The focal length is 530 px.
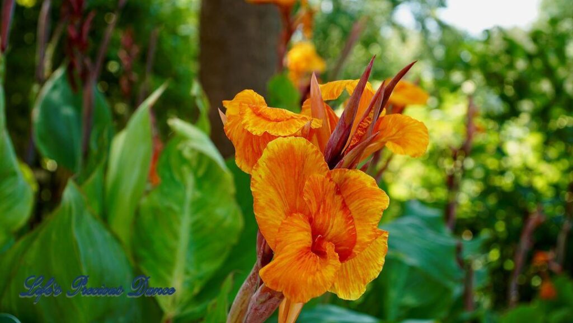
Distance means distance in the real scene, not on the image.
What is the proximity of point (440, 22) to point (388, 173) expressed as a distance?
187 cm

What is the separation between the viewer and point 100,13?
372 centimetres

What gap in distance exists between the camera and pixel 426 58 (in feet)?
12.0

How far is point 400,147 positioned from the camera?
39 cm

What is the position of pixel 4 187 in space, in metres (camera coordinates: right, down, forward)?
(-0.39, 0.04, 0.73)

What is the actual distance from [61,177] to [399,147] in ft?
3.64

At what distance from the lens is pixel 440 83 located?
229cm

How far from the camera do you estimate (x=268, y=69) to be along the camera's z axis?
6.21ft

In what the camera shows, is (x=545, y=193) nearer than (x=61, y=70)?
No

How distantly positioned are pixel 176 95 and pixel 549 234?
294cm

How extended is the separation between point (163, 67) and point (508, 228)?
3.15 meters

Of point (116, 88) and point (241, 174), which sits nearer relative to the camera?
point (241, 174)

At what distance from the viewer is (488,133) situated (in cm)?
235

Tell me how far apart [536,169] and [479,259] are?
0.66m

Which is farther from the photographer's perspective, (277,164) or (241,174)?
(241,174)

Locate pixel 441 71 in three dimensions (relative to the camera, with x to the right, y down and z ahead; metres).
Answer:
(0.76, -0.44, 2.59)

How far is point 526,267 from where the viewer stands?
2414 mm

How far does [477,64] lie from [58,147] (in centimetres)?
181

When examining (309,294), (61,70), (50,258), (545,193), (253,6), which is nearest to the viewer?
(309,294)

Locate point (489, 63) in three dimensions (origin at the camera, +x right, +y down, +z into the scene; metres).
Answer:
(0.88, -0.43, 2.29)

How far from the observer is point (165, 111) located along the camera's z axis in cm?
424

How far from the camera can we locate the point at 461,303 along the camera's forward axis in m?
1.48

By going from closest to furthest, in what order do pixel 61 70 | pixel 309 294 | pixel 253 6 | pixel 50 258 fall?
pixel 309 294
pixel 50 258
pixel 61 70
pixel 253 6
